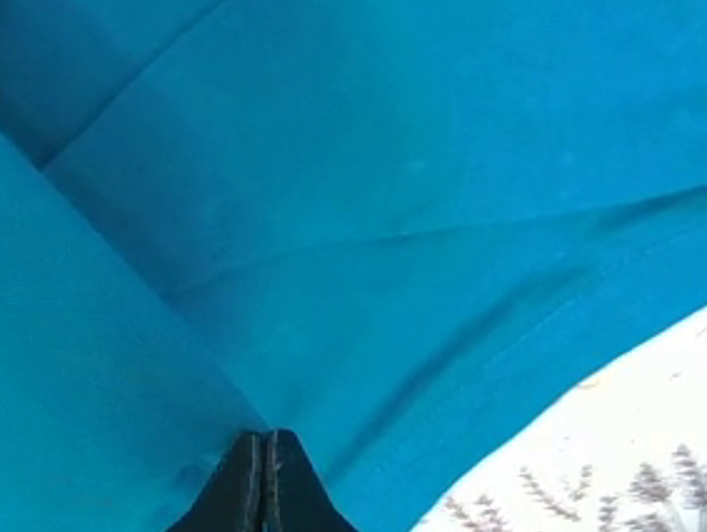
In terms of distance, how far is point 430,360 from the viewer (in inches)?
8.42

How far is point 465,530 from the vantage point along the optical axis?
241mm

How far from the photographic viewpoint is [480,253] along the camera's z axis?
0.670 feet

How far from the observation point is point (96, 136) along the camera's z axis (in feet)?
0.567

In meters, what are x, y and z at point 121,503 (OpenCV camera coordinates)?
(-0.044, 0.045, 0.181)

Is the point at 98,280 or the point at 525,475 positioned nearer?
the point at 98,280

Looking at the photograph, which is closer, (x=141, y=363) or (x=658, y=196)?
(x=141, y=363)

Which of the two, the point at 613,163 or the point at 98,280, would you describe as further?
the point at 613,163

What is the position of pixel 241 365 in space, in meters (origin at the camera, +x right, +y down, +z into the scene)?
(-0.024, 0.021, 0.203)

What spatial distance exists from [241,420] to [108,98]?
2.39 inches

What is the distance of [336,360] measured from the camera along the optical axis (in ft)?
0.683

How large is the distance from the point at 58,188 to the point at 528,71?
90mm

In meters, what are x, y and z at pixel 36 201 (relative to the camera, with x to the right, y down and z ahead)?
(-0.052, -0.010, 0.157)

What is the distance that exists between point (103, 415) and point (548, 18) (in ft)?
0.356

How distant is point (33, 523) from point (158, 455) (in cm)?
3.6

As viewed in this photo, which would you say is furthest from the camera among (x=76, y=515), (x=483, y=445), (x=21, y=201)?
(x=483, y=445)

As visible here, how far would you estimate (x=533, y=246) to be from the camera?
0.207 m

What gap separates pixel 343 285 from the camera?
201 mm

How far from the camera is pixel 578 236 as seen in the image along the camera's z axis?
0.208m

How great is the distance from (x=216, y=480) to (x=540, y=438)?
0.425ft

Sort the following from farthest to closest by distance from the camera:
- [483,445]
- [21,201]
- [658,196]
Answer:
[483,445] → [658,196] → [21,201]

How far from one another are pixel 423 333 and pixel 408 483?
0.129ft

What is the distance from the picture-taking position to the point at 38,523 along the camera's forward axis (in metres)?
0.187
